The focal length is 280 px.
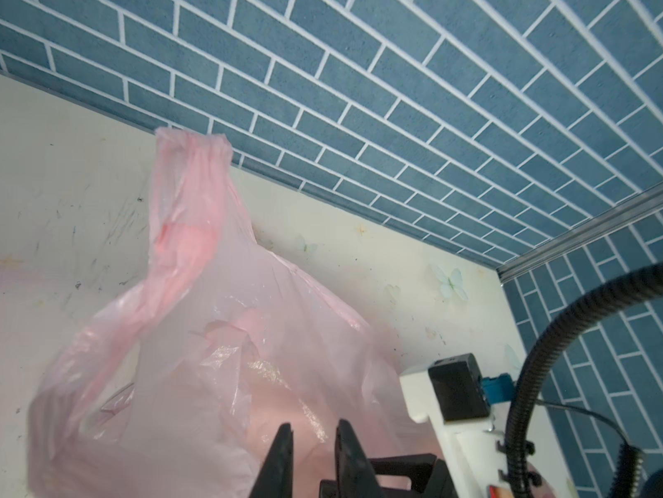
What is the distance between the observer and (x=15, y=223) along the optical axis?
0.290 metres

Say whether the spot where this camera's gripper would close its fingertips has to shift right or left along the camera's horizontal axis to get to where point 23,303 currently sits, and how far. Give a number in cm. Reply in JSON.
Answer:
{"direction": "left", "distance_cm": 30.9}

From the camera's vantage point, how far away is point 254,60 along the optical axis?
40.2cm

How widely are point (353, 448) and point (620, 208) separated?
872mm

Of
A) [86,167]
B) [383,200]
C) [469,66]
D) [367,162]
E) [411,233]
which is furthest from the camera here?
[411,233]

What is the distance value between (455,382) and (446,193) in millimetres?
508

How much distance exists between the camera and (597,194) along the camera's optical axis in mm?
635

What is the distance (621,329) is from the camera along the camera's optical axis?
58.7cm

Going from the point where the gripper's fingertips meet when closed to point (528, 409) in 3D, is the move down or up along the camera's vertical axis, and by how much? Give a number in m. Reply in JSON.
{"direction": "down", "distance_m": 0.023}

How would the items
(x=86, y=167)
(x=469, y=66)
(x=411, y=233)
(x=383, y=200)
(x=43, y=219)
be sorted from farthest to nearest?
(x=411, y=233) → (x=383, y=200) → (x=469, y=66) → (x=86, y=167) → (x=43, y=219)

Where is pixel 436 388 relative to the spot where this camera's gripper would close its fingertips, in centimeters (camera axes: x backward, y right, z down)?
(-8.0, 7.1, 2.3)

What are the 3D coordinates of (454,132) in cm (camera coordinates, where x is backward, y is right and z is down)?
(-50.0, 20.6, -18.2)

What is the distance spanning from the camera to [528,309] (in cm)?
73.2

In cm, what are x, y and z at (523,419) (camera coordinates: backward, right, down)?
(-15.2, 10.4, 8.6)

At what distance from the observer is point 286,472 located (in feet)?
0.217

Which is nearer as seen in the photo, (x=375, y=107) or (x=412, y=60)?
(x=412, y=60)

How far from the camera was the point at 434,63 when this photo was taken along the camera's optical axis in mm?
417

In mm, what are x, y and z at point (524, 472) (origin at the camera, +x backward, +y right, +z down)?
(-159, 110, 119)

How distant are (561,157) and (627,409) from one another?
0.462 m

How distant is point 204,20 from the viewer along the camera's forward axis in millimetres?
364

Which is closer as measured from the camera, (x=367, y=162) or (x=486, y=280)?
(x=367, y=162)

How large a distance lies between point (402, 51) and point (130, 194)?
0.415 meters

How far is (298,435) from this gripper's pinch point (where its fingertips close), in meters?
0.273

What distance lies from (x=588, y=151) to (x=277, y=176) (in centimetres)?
57.0

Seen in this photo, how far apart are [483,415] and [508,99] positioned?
0.461 metres

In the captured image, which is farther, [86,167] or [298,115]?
[298,115]

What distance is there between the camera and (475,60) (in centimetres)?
41.7
